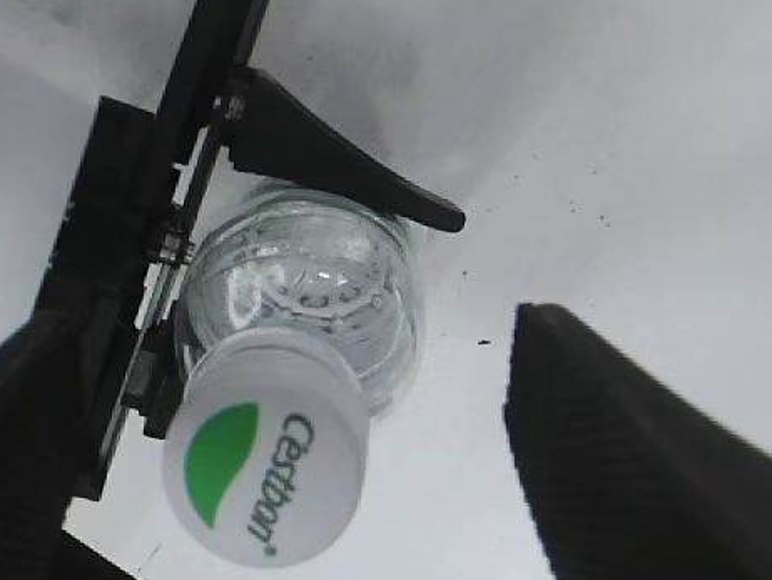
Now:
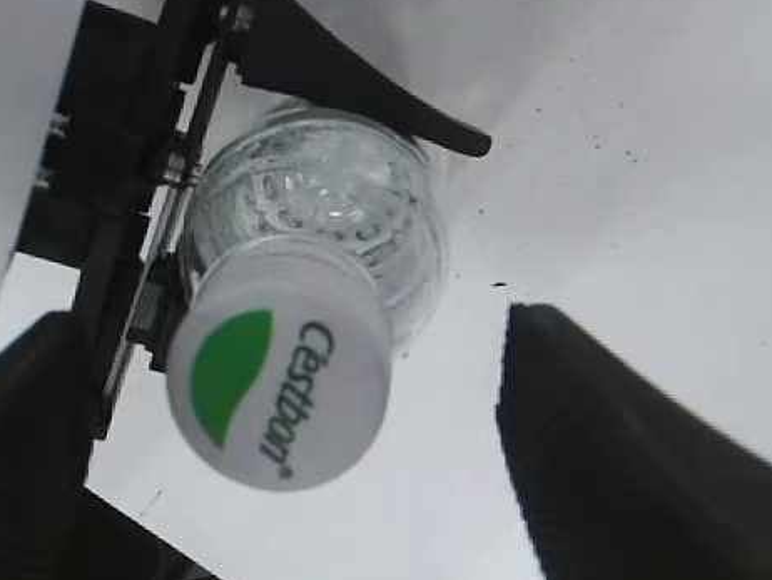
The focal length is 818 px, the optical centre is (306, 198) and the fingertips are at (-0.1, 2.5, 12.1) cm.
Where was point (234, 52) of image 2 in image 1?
[227, 136]
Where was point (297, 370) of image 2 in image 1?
[281, 458]
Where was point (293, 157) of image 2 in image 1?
[278, 244]
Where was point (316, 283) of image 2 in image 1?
[298, 376]
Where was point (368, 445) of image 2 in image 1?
[344, 525]
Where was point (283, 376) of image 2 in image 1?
[268, 464]
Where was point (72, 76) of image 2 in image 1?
[82, 177]
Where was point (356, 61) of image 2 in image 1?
[339, 143]
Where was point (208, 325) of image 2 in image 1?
[201, 416]
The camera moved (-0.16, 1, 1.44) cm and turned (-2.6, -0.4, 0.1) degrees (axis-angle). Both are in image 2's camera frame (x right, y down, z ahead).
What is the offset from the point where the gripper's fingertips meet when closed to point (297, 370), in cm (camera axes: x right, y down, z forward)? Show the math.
Same point in image 1: (281, 458)
Lens distortion: small
With the camera's turn undone = (281, 458) rotated by (2.6, 0.4, -0.1) degrees = (287, 418)
Shift in y = 418 − 370 = 48 px
Pixels from centre = 418 − 198 = 220 px
Depth = (focal length × move down − pixels from centre × move ahead) / shift = (818 × 1 − 220 × 1.44) / 48 = (818 − 316.8) / 48 = 501.2 / 48 = 10.4 cm
Right of the camera = (x − centre x) × depth / focal length = (297 − 306) × 10.4 / 818 = -0.1 cm
Down from the camera = (y − centre y) × depth / focal length = (370 − 198) × 10.4 / 818 = 2.2 cm
Offset = (right, down, depth) − fingertips = (-0.1, 2.2, 10.4) − (-0.1, 2.5, 12.1) = (0.0, -0.3, -1.7) cm
Between the fingers? maybe
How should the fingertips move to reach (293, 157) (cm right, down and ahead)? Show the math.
Same point in image 1: (278, 244)
Lens distortion: small
With the camera's turn undone = (278, 244) rotated by (2.6, 0.4, -0.1) degrees = (284, 207)
Shift in y = 207 − 157 = 50 px
Pixels from centre = 207 − 198 = 9 px
Depth = (focal length × move down − pixels from centre × move ahead) / shift = (818 × 1 − 9 × 1.44) / 50 = (818 − 12.96) / 50 = 805.04 / 50 = 16.1 cm
Right of the camera = (x − centre x) × depth / focal length = (293 − 306) × 16.1 / 818 = -0.3 cm
Down from the camera = (y − centre y) × depth / focal length = (157 − 198) × 16.1 / 818 = -0.8 cm
Offset = (right, down, depth) − fingertips = (-0.3, -0.8, 16.1) − (-0.1, 2.5, 12.1) = (-0.2, -3.3, 4.0) cm
Between the fingers? no
